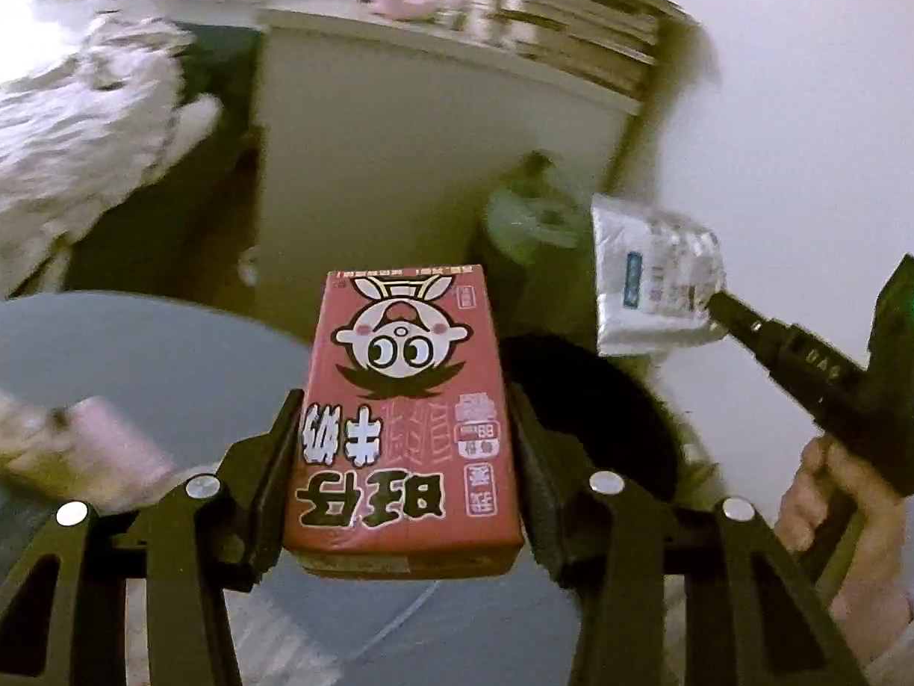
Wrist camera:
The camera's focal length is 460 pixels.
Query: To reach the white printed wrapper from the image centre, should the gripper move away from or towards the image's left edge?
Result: away from
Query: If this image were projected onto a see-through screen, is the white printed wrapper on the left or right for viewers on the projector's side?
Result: right
